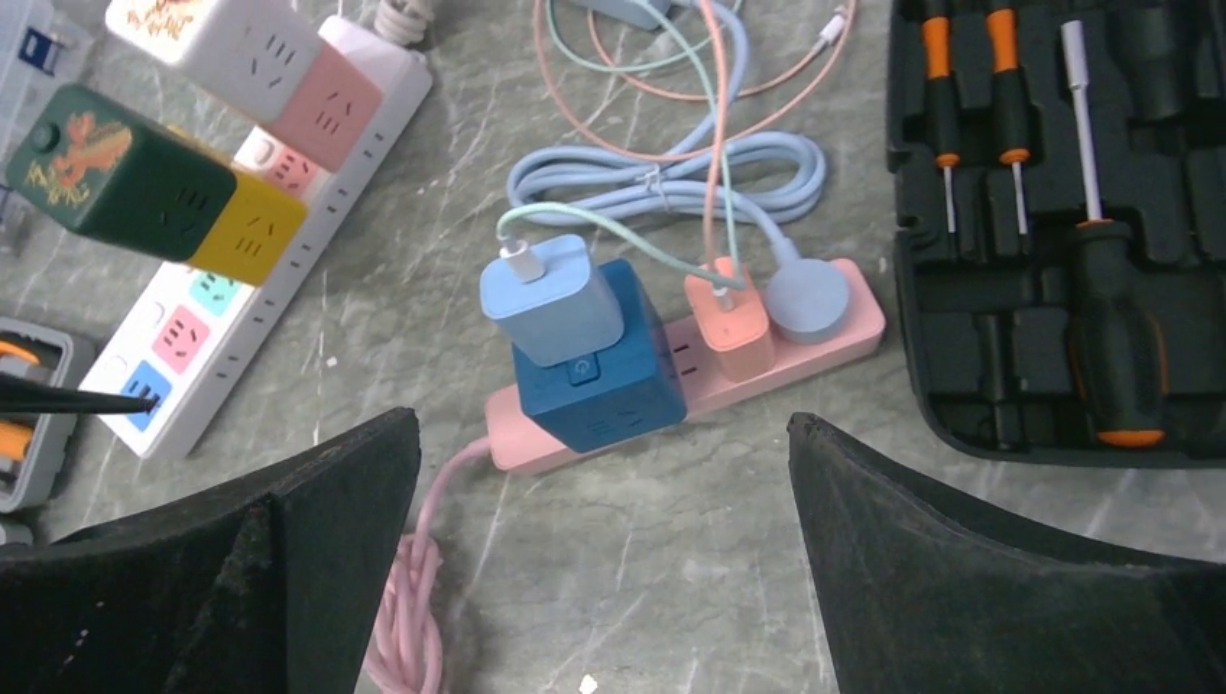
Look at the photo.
1. Keeping the grey round plug at (807, 297) where it is, which way must the dark blue cube adapter be moved to reach it, right or left?
right
2. in the frame, does the white strip at (217, 340) sit left or right of the light blue charger?
left
3. Would a person carrying the white strip at (217, 340) over to the pink power strip at (862, 321) have to move it toward the right or the left side of the photo?
right
4. Which 3D move takes the grey round plug at (807, 297) to the orange plug at (730, 326), stated as camera left/right, up/down and forward/back distances? Answer in cm. Use signs: + is left and up and forward.
[3.7, -1.3, -1.8]
5. With an aperture of 10 cm, is the gripper too narrow for the light blue charger? Reply YES or NO.
NO
6. To end up at the orange plug at (730, 326), does the white strip at (217, 340) have to move farther from the camera or closer to it?
closer
